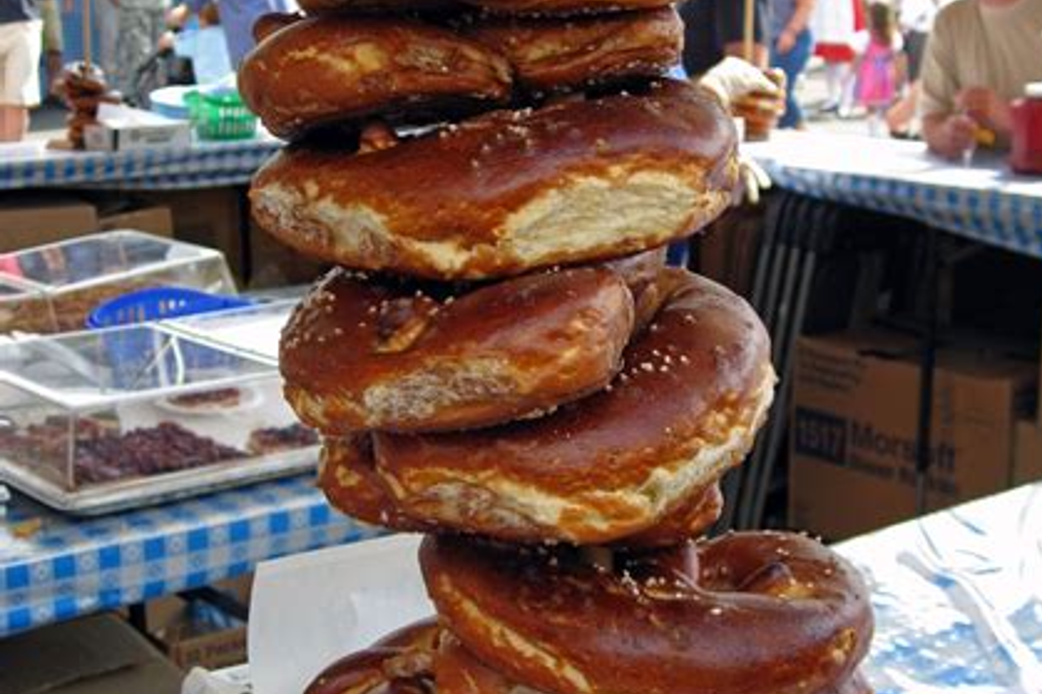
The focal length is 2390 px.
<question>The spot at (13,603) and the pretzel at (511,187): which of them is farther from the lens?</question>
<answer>The spot at (13,603).</answer>
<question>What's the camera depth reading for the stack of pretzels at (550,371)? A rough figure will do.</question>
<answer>800 mm.</answer>
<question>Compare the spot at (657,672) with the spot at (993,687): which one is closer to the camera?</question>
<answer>The spot at (657,672).</answer>
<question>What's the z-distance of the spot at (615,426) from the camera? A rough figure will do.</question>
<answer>812 mm.</answer>
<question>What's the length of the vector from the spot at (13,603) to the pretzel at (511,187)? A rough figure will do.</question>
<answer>452 mm.</answer>
